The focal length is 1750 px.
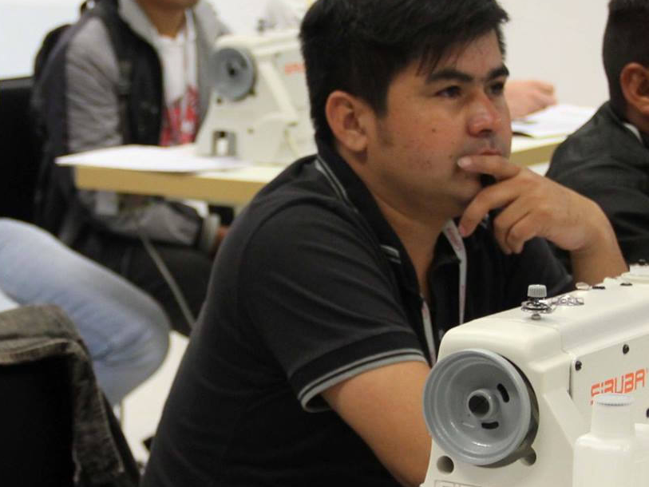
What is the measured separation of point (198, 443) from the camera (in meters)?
1.84

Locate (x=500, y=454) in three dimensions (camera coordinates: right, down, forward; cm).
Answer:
(13, 16, 135)

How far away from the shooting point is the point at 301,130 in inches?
145

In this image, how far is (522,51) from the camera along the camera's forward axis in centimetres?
638

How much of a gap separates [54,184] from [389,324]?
225cm

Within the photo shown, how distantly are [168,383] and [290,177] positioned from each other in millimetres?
2964

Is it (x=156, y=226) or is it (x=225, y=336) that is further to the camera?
(x=156, y=226)

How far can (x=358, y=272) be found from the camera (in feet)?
5.75

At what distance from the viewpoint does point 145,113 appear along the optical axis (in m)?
4.03

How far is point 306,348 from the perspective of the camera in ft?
5.61

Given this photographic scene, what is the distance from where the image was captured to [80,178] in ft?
11.9

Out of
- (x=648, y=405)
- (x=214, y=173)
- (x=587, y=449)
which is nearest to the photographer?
(x=587, y=449)

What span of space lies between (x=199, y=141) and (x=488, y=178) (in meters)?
1.90

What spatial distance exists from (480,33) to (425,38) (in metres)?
0.06

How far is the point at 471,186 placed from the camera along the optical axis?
1886 mm

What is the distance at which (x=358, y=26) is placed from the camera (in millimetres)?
1902

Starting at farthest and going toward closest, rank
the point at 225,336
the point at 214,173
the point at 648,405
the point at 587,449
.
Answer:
the point at 214,173, the point at 225,336, the point at 648,405, the point at 587,449

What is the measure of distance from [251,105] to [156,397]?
3.98ft

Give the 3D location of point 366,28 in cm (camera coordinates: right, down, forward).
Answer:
(4, -23, 189)

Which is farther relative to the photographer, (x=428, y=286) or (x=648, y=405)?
(x=428, y=286)

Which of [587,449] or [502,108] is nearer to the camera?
[587,449]

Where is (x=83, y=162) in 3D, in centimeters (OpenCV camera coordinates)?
(-50, -17, 363)

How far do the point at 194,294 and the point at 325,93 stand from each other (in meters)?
1.81
